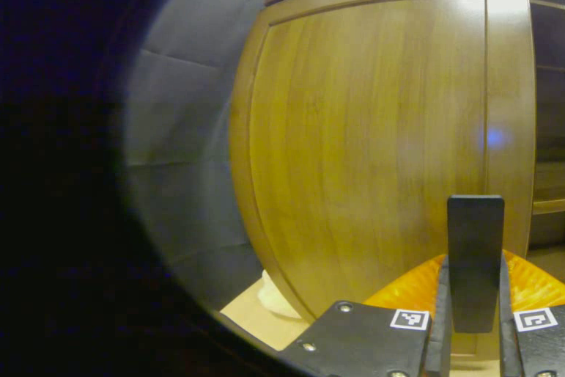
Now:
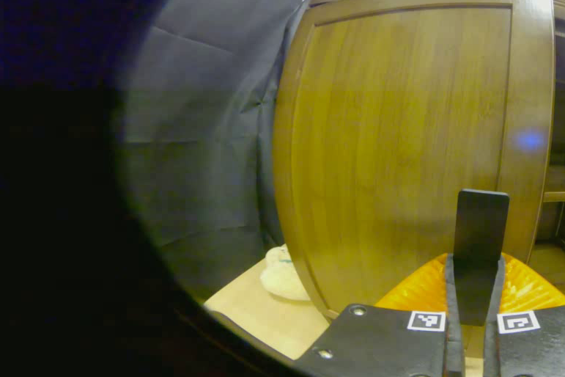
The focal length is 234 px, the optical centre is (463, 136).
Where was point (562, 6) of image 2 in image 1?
out of view
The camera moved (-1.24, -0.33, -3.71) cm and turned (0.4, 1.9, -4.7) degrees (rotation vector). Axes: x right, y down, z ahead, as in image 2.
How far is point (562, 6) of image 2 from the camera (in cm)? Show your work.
In image 1: out of view, so can't triangulate
Depth by eye ≈ 19.9 cm
